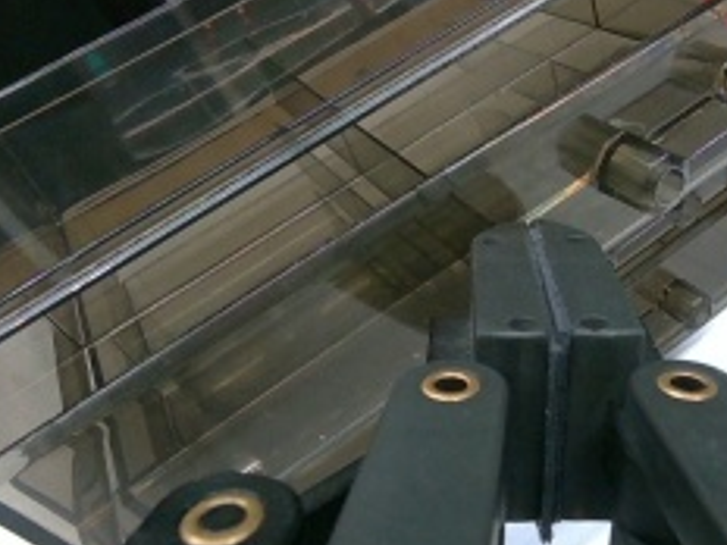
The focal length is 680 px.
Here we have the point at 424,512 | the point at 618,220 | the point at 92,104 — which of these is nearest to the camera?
the point at 424,512

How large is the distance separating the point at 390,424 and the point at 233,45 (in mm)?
180

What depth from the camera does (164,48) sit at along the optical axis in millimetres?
215

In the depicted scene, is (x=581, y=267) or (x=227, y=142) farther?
(x=227, y=142)

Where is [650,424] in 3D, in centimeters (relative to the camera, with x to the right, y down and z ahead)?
(3.0, 1.6, 6.7)

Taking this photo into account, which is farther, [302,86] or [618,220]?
[302,86]

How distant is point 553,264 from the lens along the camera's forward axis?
0.10 meters

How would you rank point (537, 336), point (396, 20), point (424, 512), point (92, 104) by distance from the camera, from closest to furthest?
1. point (424, 512)
2. point (537, 336)
3. point (92, 104)
4. point (396, 20)

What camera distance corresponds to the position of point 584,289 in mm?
90

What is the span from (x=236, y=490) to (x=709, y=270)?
144 mm

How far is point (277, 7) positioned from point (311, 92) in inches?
1.07

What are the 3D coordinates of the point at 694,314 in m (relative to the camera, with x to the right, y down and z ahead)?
(0.083, 0.010, 0.159)

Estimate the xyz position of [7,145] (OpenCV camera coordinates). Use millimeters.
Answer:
(-95, -34, 205)

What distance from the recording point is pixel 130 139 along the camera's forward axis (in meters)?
0.22

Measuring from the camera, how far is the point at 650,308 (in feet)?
0.53

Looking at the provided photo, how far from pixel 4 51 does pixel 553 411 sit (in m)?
1.76

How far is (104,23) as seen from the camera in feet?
5.27

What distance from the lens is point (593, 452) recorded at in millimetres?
84

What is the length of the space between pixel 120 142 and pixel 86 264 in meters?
0.13

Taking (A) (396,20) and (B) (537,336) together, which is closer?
(B) (537,336)

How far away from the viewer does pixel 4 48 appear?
1.60 meters

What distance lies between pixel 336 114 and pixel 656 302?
9.8 centimetres

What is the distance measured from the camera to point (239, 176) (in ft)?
0.34
